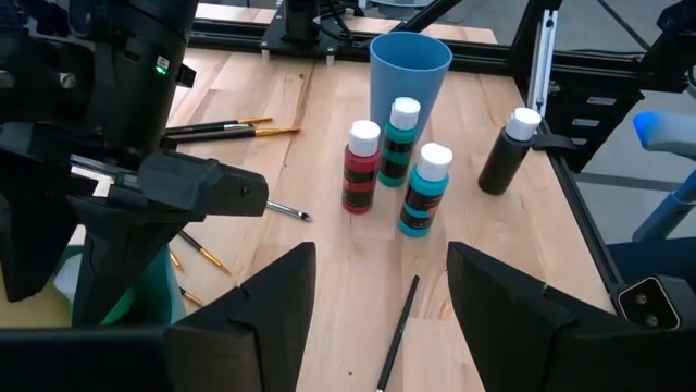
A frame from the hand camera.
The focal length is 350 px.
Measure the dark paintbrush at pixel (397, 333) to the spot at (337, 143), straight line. Approx. 25 cm.
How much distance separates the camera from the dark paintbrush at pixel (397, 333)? Approx. 29 cm.
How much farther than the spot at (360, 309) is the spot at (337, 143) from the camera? Approx. 14 cm.
